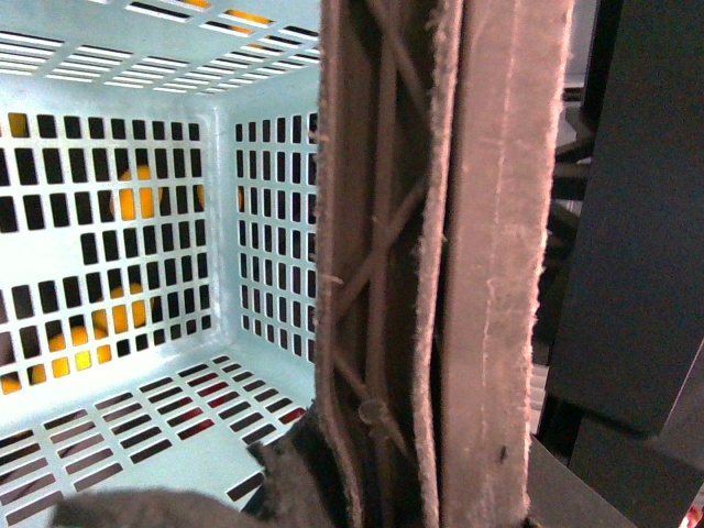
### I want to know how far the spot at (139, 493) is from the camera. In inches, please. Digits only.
2.2

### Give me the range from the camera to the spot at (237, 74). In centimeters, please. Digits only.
26.6

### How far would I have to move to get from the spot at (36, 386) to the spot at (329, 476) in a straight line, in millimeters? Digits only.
298

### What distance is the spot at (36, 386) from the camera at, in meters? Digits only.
0.290

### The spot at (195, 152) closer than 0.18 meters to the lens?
No

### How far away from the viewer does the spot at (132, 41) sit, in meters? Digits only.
0.202

